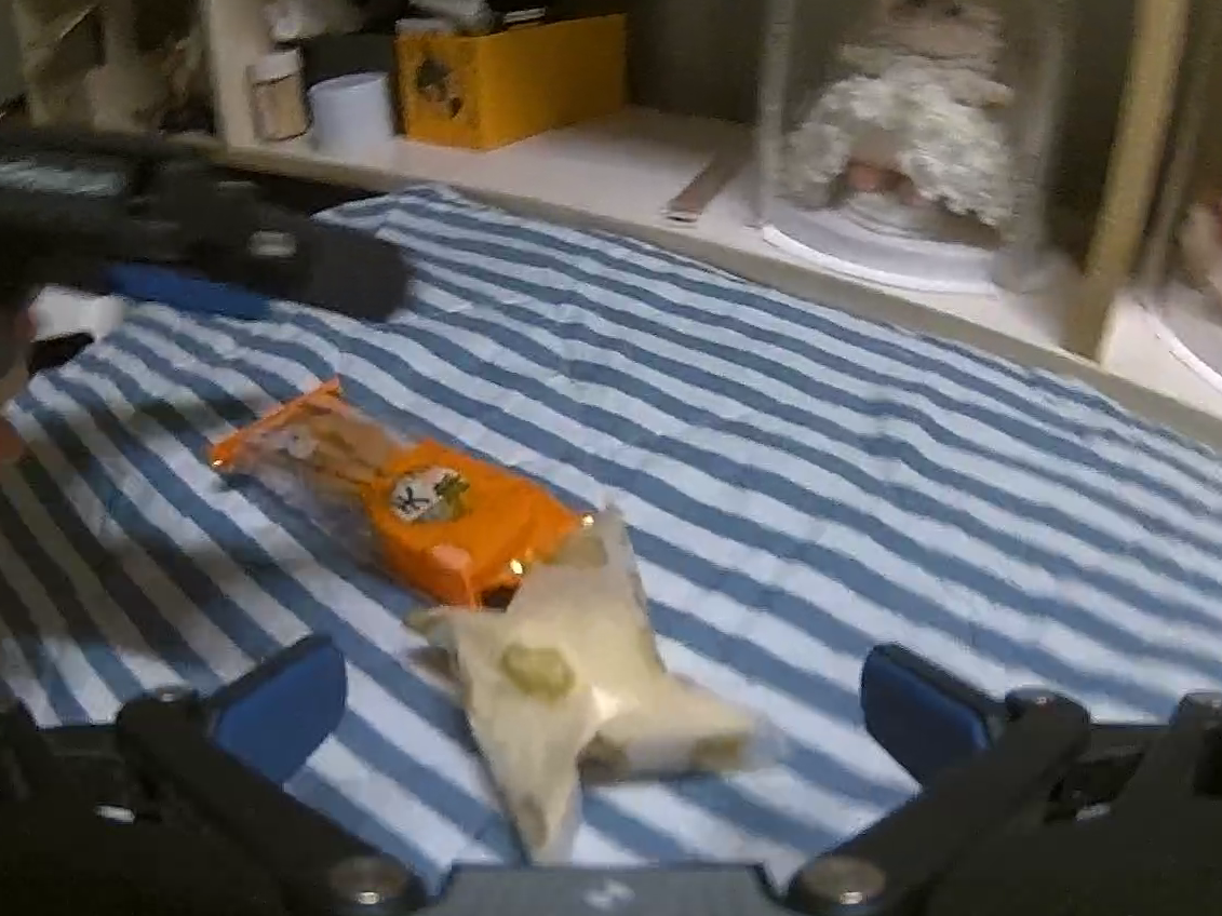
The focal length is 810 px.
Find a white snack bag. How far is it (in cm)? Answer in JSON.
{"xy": [567, 686], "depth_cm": 19.1}
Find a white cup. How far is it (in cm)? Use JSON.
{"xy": [351, 106], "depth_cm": 58.8}
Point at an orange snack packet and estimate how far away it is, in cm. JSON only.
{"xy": [459, 526], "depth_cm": 24.4}
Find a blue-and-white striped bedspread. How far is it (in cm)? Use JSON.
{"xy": [826, 486], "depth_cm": 28.4}
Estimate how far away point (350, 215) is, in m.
0.509
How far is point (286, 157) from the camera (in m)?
0.628
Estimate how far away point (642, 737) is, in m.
0.189
